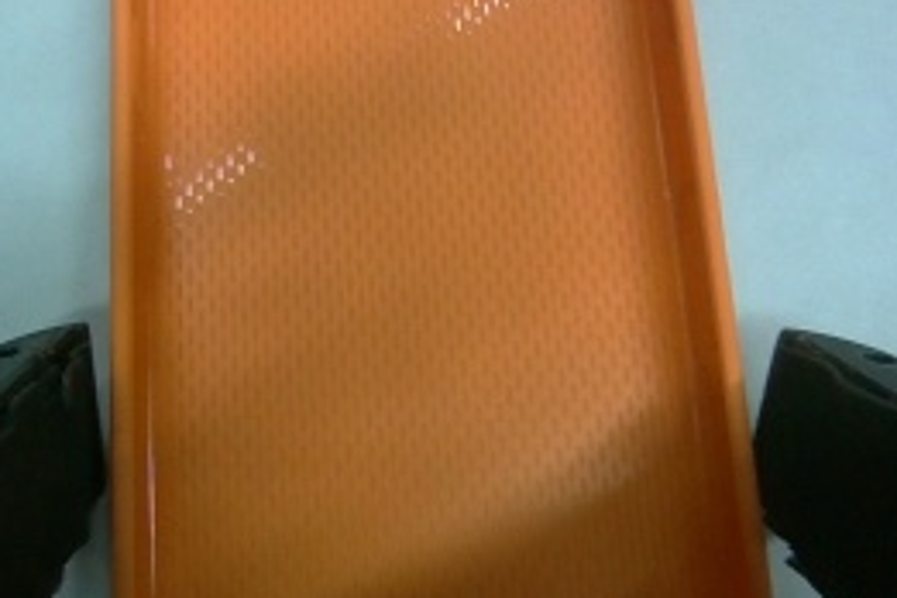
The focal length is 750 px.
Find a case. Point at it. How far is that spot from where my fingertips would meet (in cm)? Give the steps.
Where the fingertips would meet: at (421, 391), depth ≈ 11.4 cm
Case: at (427, 341), depth ≈ 9.5 cm
Forward = object depth − fingertip depth = 9.5 − 11.4 = -1.9 cm
Right of the fingertips ≈ -0.1 cm
Down from the fingertips ≈ -0.7 cm
Straight-line distance = √(forward² + right² + down²) = √((-1.9)² + (-0.1)² + (-0.7)²) = 2.0 cm
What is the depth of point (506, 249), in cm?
9.8
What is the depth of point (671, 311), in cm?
9.6
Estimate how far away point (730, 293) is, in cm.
9.3
